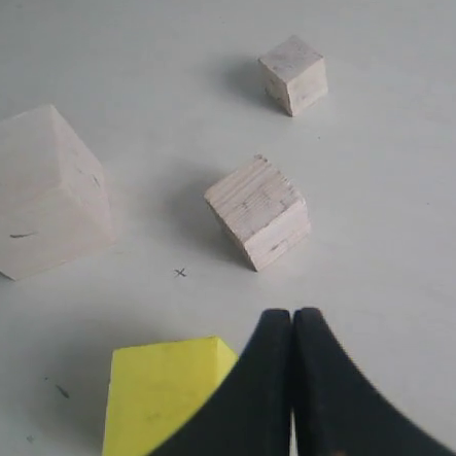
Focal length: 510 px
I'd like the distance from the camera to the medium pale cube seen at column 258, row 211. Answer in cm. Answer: 32.4cm
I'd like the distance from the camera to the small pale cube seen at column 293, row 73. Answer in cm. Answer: 39.4cm
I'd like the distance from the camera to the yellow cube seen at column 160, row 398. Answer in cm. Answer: 26.5cm
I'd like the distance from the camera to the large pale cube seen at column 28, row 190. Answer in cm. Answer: 32.6cm
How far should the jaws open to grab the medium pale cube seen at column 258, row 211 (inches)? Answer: 2.0in
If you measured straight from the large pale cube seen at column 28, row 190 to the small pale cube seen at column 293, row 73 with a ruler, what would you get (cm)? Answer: 20.6cm
